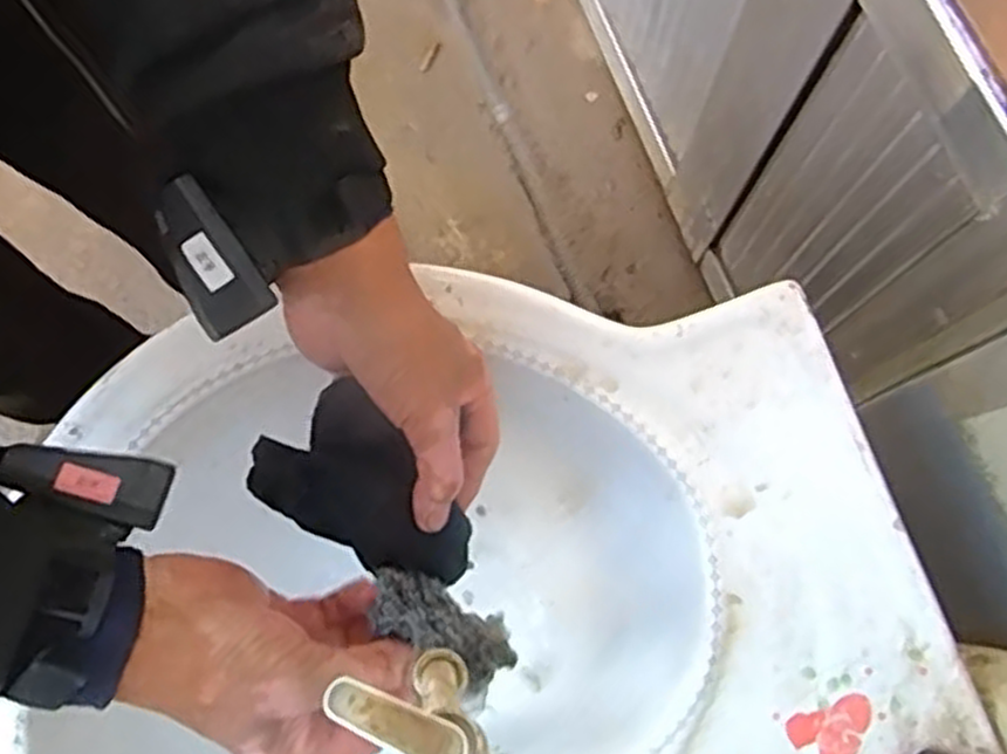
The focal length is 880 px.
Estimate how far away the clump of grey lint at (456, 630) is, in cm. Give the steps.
Opposite edges: (374, 573), (498, 671)
Actual size ≈ 7.6 cm
Apparent size = √((498 − 374)² + (671 − 573)²) = 158 px
Depth = focal length × actual size / apparent size = 880 × 7.6 / 158 = 42.3 cm
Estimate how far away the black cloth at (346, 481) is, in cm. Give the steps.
Opposite edges: (314, 407), (462, 576)
Actual size ≈ 12.1 cm
Apparent size = √((462 − 314)² + (576 − 407)²) = 225 px
Depth = focal length × actual size / apparent size = 880 × 12.1 / 225 = 47.3 cm
